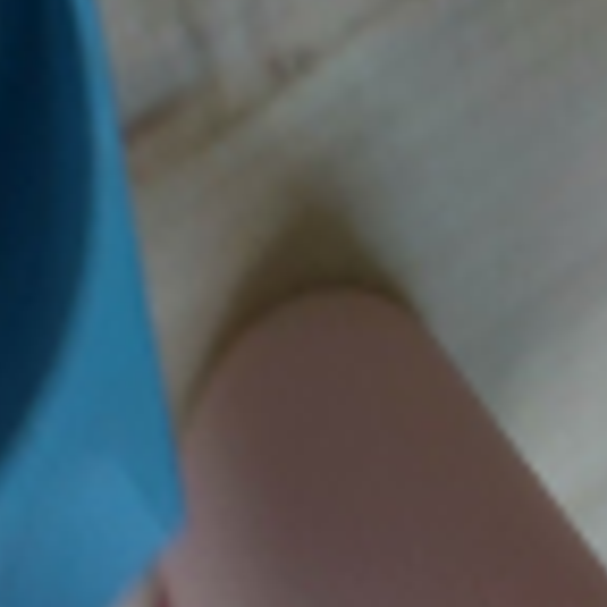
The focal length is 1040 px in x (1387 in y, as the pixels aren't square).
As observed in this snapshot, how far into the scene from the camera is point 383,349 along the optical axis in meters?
0.20

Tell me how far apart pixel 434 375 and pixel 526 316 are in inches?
2.02

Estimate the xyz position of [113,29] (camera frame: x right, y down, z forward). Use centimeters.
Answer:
(-3.5, -3.8, 19.7)

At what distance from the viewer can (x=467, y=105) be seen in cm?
22.2

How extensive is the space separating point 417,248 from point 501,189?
2.1 cm

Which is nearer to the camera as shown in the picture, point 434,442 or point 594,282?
point 434,442

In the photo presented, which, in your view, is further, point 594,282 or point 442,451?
point 594,282

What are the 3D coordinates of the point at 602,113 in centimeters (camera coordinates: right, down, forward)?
(6.6, -3.1, 23.2)

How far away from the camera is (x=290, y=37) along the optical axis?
0.21m

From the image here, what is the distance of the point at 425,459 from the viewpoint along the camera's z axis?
17.3cm

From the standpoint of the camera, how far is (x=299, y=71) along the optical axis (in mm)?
209

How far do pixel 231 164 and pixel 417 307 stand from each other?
0.162 ft

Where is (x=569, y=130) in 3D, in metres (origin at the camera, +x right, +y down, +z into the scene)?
(0.059, -0.028, 0.230)

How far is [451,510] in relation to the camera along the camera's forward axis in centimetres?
16.4

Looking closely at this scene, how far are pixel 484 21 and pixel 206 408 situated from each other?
83 mm

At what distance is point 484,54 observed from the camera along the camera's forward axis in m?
0.22

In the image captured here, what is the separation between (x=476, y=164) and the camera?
226mm

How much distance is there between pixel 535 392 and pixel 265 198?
0.253 feet

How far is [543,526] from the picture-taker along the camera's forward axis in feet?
0.55
